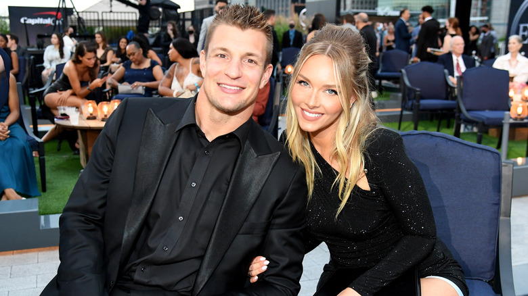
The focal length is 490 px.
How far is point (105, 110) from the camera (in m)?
5.293
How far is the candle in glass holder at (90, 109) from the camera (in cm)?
548.0
